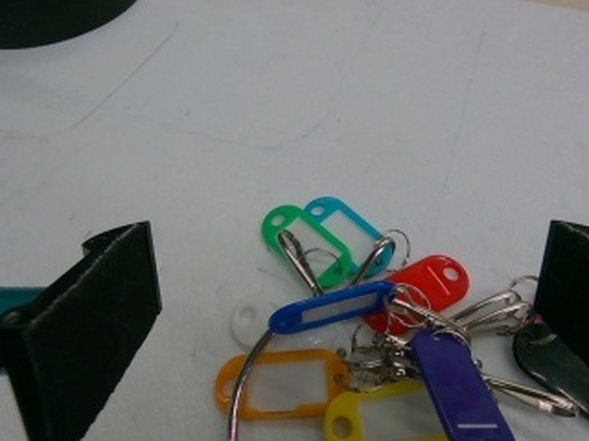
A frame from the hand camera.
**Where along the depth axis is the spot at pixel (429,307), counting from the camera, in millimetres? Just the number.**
156

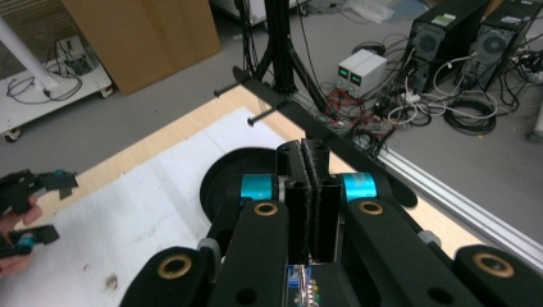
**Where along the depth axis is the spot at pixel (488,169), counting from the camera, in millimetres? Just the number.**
1162

